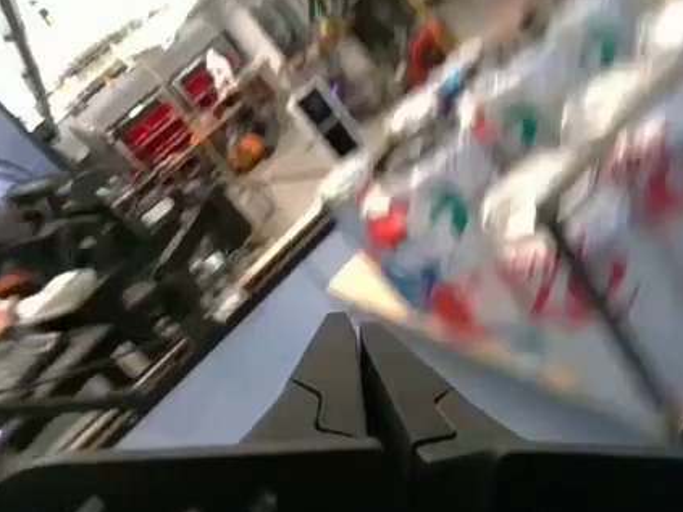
Query: Which object lies further away from the lens, the spot at (267, 296) or the cans @ (511, 204)? Use a full sentence.
Result: Between the spot at (267, 296) and the cans @ (511, 204), the one lying at greater depth is the spot at (267, 296).
Query: Please identify which of the spot at (128, 79) and the spot at (415, 461) is nearest the camera. Use a full sentence.
Result: Between the spot at (128, 79) and the spot at (415, 461), the lens is nearest to the spot at (415, 461).
Query: In this picture, how far from the camera is the spot at (567, 247)? In meters, please. Use a full sentence.
Result: Measured from the camera, the spot at (567, 247) is 0.211 metres away.
Query: Estimate the distance between the camera and the spot at (238, 112). In meters, please. Use a full sentence.
Result: The distance between the lens and the spot at (238, 112) is 4.297 metres.
Query: Depth estimate for the spot at (491, 454), please. In meters, please. Use a full sentence.
Result: Along the camera's viewing axis, the spot at (491, 454) is 0.048 metres out.
Query: How distant is the cans @ (511, 204) from the spot at (535, 360)? In meters, please. Use a full sentence.
Result: Going straight from the spot at (535, 360) to the cans @ (511, 204) covers 0.105 metres.
